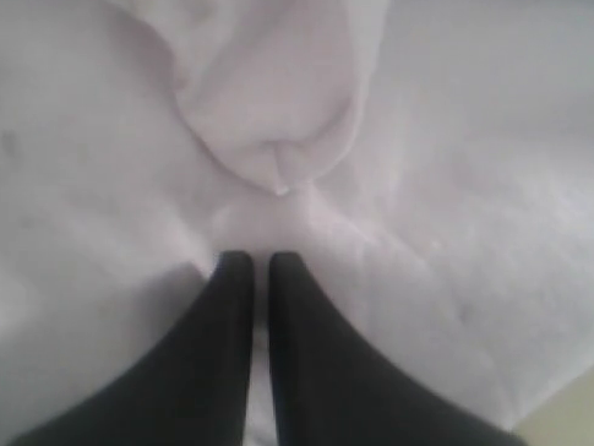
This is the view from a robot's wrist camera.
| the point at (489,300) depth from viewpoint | 14.9 cm |
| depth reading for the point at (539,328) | 15.5 cm |
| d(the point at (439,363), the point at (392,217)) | 3.7 cm |
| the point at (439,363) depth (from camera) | 14.9 cm |
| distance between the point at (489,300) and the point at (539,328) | 1.7 cm |
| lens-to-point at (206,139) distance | 12.1 cm |
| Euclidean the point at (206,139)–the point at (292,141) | 1.9 cm |
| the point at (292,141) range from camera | 12.8 cm |
